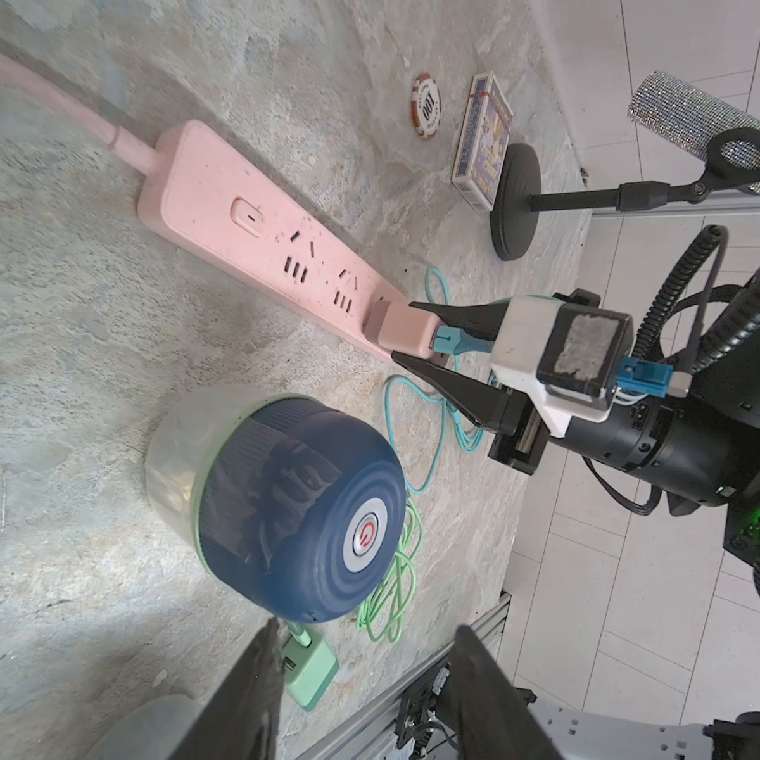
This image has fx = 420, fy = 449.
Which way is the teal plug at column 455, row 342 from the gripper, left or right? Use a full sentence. To line up with the teal plug at column 455, row 342, the gripper must shift right.
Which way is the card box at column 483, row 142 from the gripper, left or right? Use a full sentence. To line up with the card box at column 483, row 142, the gripper must shift right.
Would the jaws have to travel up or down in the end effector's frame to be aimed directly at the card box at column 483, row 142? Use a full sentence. In the end effector's frame, pointing straight at the card box at column 483, row 142 requires the gripper to move up.
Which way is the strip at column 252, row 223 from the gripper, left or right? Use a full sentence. To line up with the strip at column 252, row 223, the gripper must shift left.
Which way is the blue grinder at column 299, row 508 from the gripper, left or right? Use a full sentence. To line up with the blue grinder at column 299, row 508, the gripper must shift left.
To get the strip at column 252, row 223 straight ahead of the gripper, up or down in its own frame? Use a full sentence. For pointing at the strip at column 252, row 223, the required vertical shift in the tool frame is up.
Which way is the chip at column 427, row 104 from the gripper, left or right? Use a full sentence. To line up with the chip at column 427, row 104, the gripper must shift right.
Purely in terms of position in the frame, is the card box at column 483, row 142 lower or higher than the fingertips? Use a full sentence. In the frame, the card box at column 483, row 142 appears higher than the fingertips.
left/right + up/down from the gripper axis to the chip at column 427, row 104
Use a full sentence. The alignment correction needed for the chip at column 427, row 104 in the gripper's frame is 4.6 cm right and 13.0 cm up.
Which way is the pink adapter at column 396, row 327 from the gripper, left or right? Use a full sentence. To line up with the pink adapter at column 396, row 327, the gripper must shift right.
